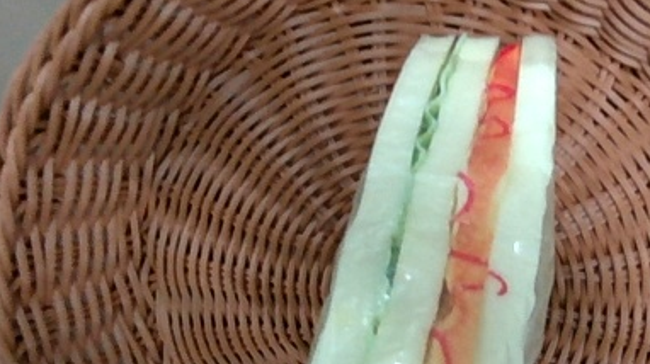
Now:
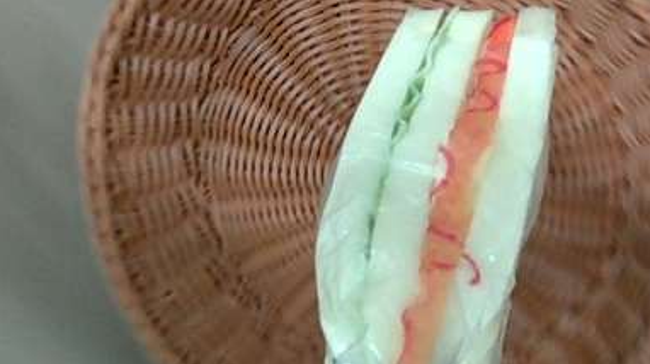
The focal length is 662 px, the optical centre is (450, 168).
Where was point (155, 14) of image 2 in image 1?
[113, 44]
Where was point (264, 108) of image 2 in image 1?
[246, 181]
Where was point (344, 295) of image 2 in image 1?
moved
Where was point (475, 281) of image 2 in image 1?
moved
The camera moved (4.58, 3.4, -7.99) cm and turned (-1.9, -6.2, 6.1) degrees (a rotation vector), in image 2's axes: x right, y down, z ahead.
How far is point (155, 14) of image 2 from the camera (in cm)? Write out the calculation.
In image 1: (113, 44)
Lens distortion: small
With the camera's turn undone = (113, 44) rotated by (1.9, 6.2, -6.1) degrees = (185, 59)
Shift in y = 59 − 14 = 45 px
Pixels from centre = 59 − 168 = -109 px
Depth = (focal length × move down − pixels from centre × move ahead) / shift = (662 × 3.4 − (-109) × (-7.99)) / 45 = (2250.8 − 870.91) / 45 = 1379.89 / 45 = 30.7 cm
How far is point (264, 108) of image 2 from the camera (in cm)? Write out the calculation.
In image 1: (246, 181)
Lens distortion: small
With the camera's turn undone = (246, 181) rotated by (1.9, 6.2, -6.1) degrees = (323, 176)
Shift in y = 176 − 108 = 68 px
Pixels from centre = 176 − 168 = 8 px
Depth = (focal length × move down − pixels from centre × move ahead) / shift = (662 × 3.4 − 8 × (-7.99)) / 68 = (2250.8 − (-63.92)) / 68 = 2314.72 / 68 = 34.0 cm
